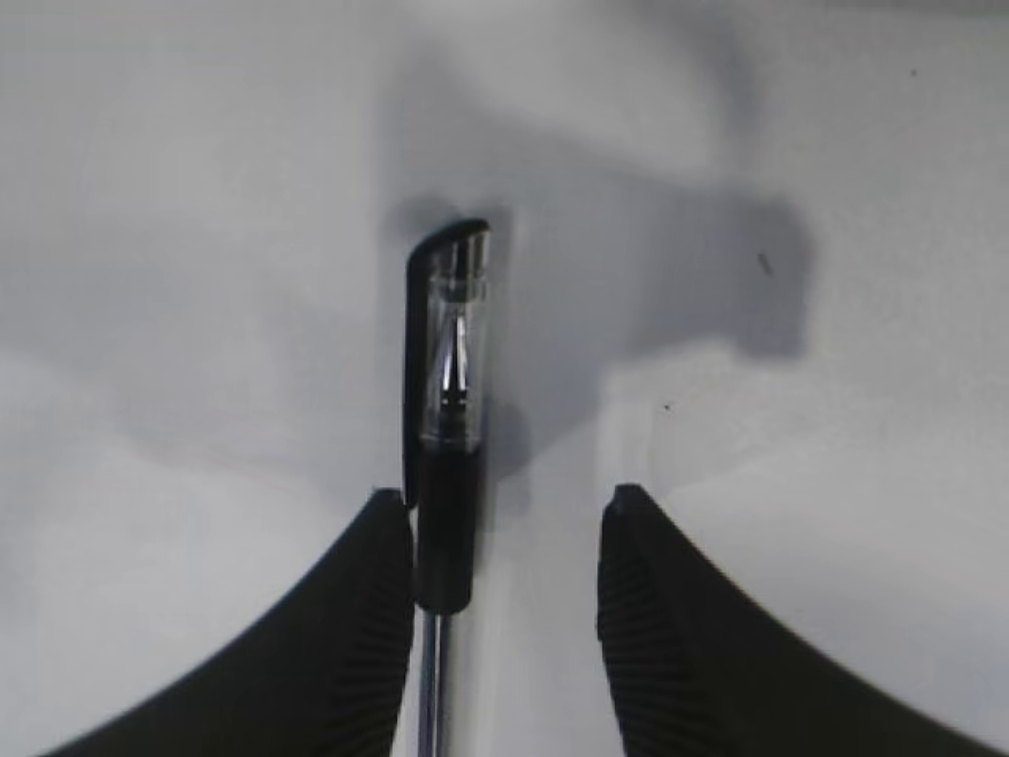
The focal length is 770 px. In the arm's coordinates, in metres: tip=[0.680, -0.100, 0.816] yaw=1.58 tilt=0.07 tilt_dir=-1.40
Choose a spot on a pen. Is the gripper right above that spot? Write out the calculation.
Pen: pixel (450, 410)
Where the gripper would land: (504, 456)
Offset right in the image ≈ -0.009 m
Offset up in the image ≈ 0.011 m
Image right, in the arm's axes = (cos(yaw), sin(yaw)) = (cos(1.58), sin(1.58)) = (-0.009, 1.000)
Image up, in the arm's axes = (-sin(yaw), cos(yaw)) = (-1.000, -0.009)
Move = offset right × image right + offset up × image up = -0.009 × (-0.009, 1.000) + 0.011 × (-1.000, -0.009) = (-0.011, -0.009) m
Target = tip + move = (0.680, -0.100) + (-0.011, -0.009) = (0.669, -0.109) m
Length of the move = √((-0.011)² + (-0.009)²) = 0.014 m
Lined up (within 0.02 m)? 0.014 < 0.02, so yes
